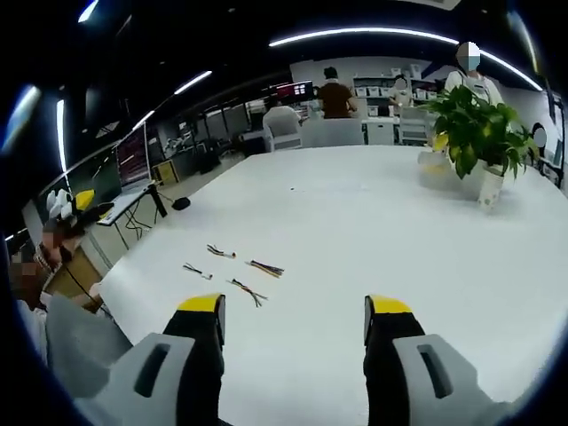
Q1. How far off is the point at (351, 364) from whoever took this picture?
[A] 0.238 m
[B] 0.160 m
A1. B

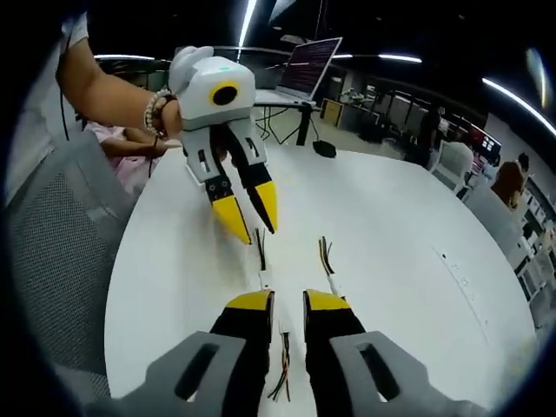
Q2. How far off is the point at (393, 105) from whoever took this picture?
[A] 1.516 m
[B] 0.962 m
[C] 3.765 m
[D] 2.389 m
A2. C

